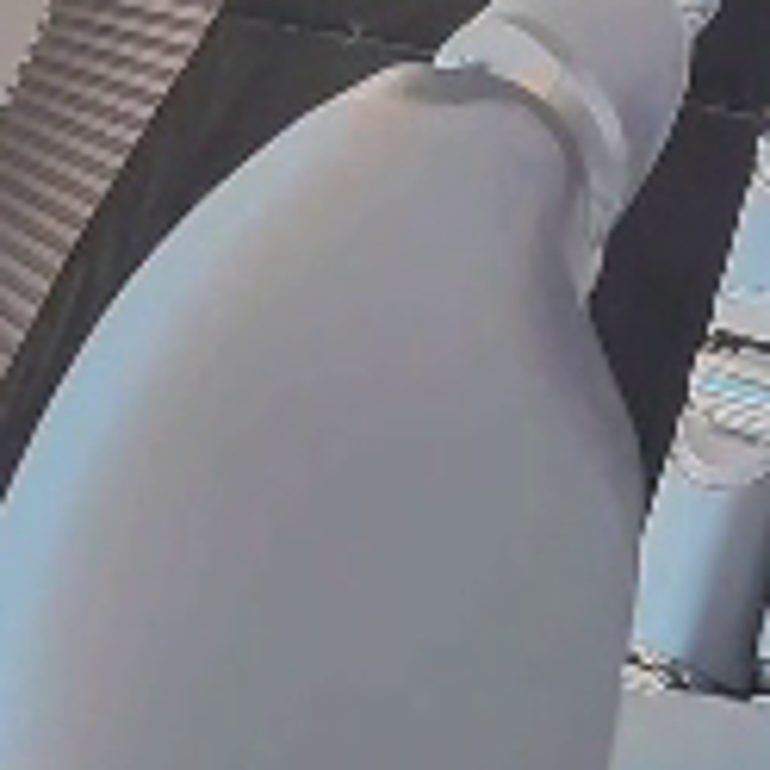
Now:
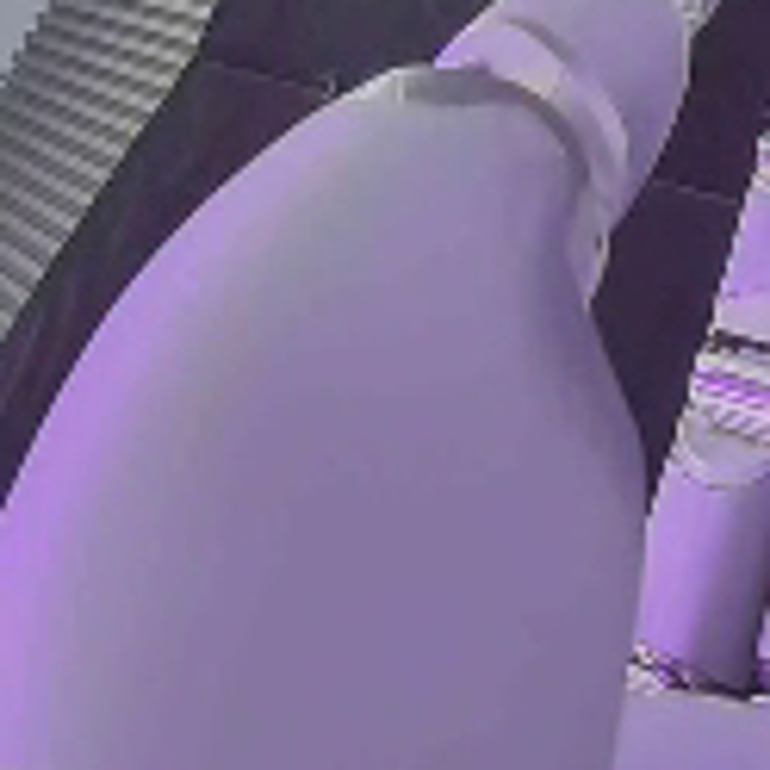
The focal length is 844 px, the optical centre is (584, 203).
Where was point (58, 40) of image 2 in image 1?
[82, 8]
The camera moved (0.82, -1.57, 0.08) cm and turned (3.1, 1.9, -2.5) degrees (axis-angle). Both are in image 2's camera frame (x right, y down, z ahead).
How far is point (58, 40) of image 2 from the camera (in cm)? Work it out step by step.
In image 1: (82, 8)
Lens distortion: too large to triangulate
Depth ≈ 119.9 cm
